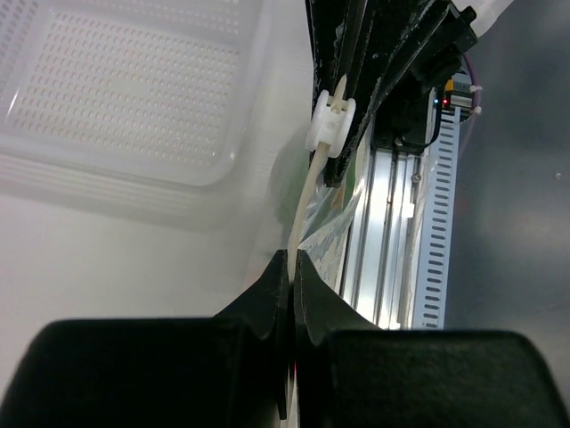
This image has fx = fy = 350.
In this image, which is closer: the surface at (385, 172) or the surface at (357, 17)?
the surface at (357, 17)
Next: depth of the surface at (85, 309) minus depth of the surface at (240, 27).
-0.069 m
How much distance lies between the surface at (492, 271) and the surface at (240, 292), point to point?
0.317 m
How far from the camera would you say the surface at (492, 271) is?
0.435 m
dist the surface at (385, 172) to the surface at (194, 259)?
0.265 m
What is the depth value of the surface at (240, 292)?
0.416 m
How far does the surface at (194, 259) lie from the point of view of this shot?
0.419 m
